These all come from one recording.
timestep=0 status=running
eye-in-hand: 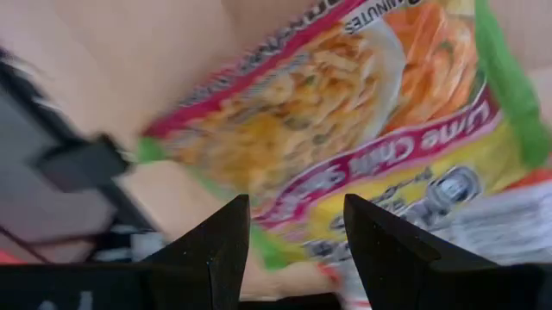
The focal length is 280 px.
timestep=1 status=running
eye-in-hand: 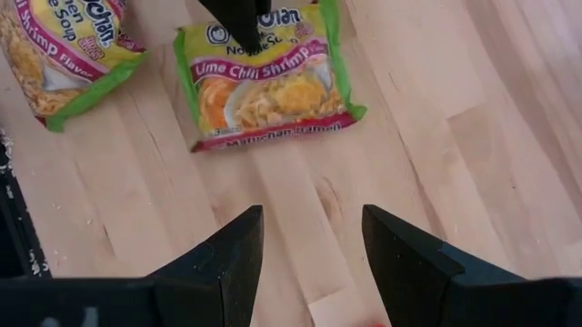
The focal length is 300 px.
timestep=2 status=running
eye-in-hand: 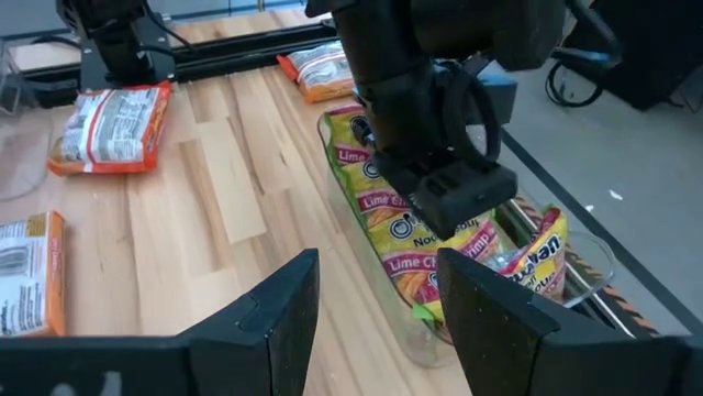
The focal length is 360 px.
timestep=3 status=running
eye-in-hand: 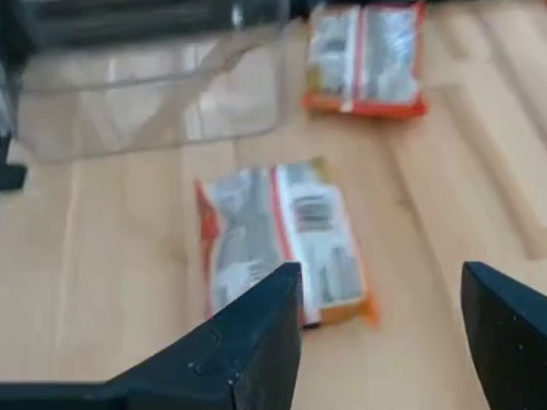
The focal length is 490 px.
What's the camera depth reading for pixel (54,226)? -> About 41.3 cm from the camera.
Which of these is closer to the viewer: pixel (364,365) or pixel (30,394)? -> Pixel (30,394) is the nearer one.
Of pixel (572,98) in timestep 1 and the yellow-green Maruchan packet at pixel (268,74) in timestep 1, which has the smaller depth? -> the yellow-green Maruchan packet at pixel (268,74) in timestep 1
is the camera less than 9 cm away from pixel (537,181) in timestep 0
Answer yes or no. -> No.
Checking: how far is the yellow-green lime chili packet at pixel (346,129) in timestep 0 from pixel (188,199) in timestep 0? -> They're about 11.4 cm apart.
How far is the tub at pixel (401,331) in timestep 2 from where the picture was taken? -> Looks like 33.4 cm.
